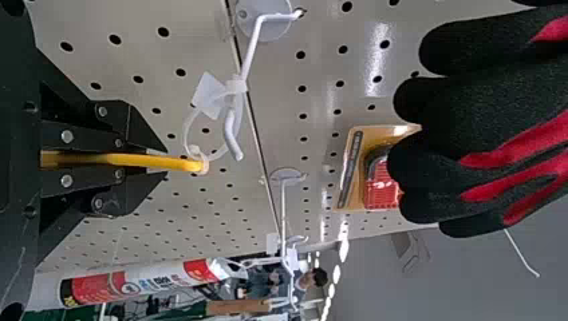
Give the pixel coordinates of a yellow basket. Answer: Not in this picture
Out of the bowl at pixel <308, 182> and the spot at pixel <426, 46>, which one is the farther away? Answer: No bowl visible
Of the two, the spot at pixel <210, 79> and the spot at pixel <66, 286>, which one is farther back? Answer: The spot at pixel <66, 286>
